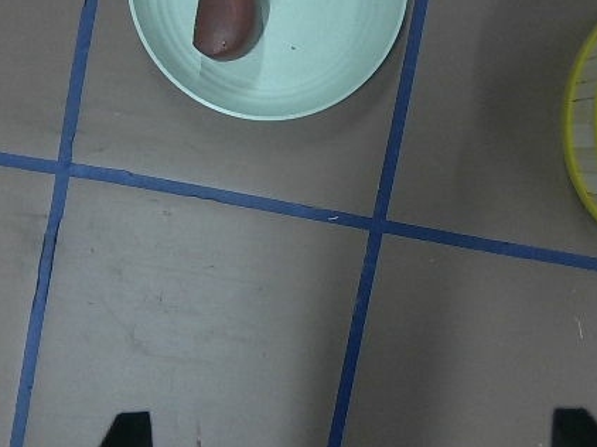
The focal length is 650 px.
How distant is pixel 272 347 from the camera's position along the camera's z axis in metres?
0.511

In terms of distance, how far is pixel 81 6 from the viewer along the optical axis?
1.580 ft

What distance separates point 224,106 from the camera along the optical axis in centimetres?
46.9

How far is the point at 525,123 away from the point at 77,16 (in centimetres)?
34.9

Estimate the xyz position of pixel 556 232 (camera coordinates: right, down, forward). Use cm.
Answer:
(19.9, 0.7, 50.6)

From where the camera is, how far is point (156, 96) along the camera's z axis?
490mm

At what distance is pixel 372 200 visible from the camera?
50.1 centimetres

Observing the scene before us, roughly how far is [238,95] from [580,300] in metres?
0.307

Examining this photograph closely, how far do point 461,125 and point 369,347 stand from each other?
0.185 meters

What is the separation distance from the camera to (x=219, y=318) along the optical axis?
20.01 inches

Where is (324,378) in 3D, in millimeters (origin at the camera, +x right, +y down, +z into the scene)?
(20, 120, 514)

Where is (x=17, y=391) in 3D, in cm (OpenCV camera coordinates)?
(-21.6, 12.9, 51.1)

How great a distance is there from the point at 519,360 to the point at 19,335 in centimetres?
38.7

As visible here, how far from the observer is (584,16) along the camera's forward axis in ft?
1.603

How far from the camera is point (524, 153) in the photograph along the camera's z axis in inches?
19.65

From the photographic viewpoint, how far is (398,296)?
1.669 feet

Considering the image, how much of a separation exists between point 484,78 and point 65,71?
0.317m

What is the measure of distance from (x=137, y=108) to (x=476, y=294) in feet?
0.970
